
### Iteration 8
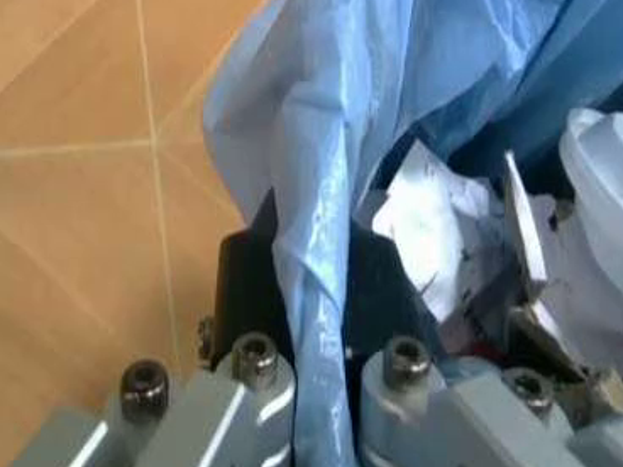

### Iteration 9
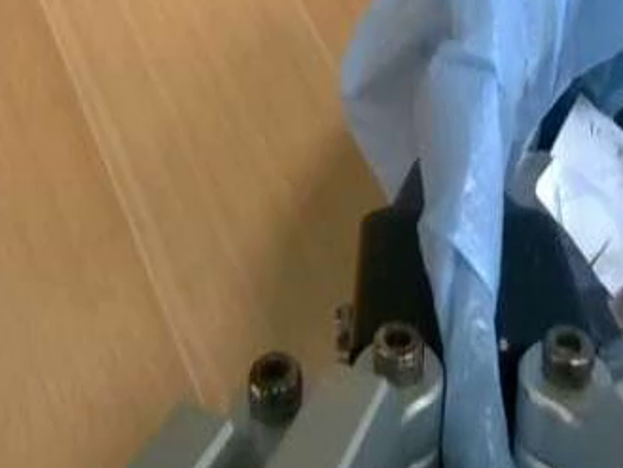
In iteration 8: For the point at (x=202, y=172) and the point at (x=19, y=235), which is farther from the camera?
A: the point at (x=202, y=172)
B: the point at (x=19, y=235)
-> A
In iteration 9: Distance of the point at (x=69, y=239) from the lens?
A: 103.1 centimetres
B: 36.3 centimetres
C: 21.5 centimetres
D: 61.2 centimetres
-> B
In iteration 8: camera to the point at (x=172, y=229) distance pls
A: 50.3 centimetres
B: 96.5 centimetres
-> A
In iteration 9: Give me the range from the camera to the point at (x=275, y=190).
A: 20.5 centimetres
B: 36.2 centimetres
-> B
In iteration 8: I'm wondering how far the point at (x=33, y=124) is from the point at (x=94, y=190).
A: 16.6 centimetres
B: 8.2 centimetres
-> B
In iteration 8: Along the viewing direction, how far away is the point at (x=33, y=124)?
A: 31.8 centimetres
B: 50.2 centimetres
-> B
